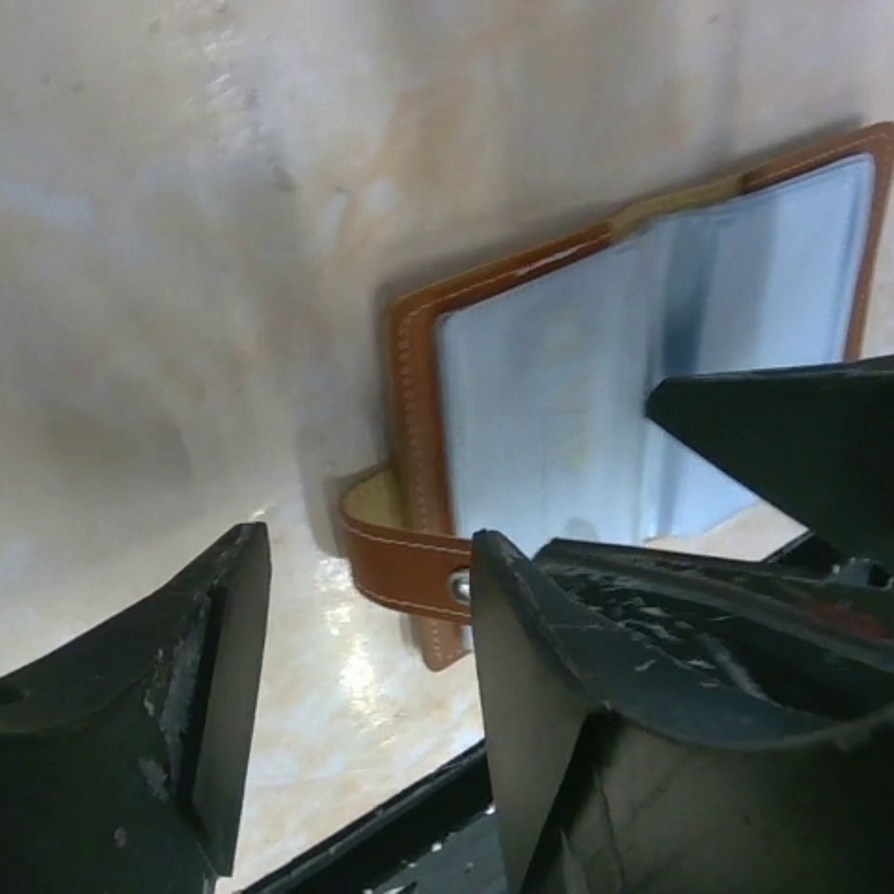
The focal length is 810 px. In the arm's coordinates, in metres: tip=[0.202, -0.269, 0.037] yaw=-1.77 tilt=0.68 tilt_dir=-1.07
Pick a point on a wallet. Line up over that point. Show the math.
Wallet: pixel (714, 280)
Spot straight below the gripper: (301, 495)
Offset right in the image ≈ 0.107 m
Offset up in the image ≈ 0.034 m
Image right, in the arm's axes = (cos(yaw), sin(yaw)) = (cos(-1.77), sin(-1.77)) = (-0.198, -0.980)
Image up, in the arm's axes = (-sin(yaw), cos(yaw)) = (0.980, -0.198)
Move = offset right × image right + offset up × image up = 0.107 × (-0.198, -0.980) + 0.034 × (0.980, -0.198) = (0.012, -0.112) m
Goal = tip + move = (0.202, -0.269) + (0.012, -0.112) = (0.214, -0.381) m
Distance to move = √(0.012² + (-0.112)²) = 0.113 m
Lined up before the move (within 0.02 m)? 0.113 ≥ 0.02, so no
